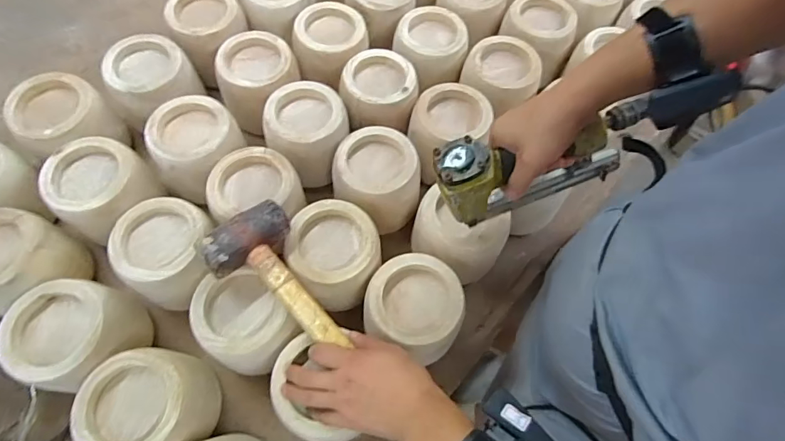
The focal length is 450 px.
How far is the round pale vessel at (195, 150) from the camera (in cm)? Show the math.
Endpoints: (219, 102), (162, 183)
Physical size ≈ 15.8 cm
Size in the image = √((219 − 162)² + (183 − 102)²) = 99 px
Distance = focal length × physical size ÷ size in the image = 450 × 15.8 ÷ 99 = 71.8 cm
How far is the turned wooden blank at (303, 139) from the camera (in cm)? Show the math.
Endpoints: (307, 81), (307, 188)
Physical size ≈ 17.7 cm
Size in the image = 188 − 81 = 107 px
Distance = focal length × physical size ÷ size in the image = 450 × 17.7 ÷ 107 = 74.4 cm
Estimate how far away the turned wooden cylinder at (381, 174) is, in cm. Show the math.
Endpoints: (381, 126), (381, 235)
Physical size ≈ 17.0 cm
Size in the image = 235 − 126 = 109 px
Distance = focal length × physical size ÷ size in the image = 450 × 17.0 ÷ 109 = 70.2 cm
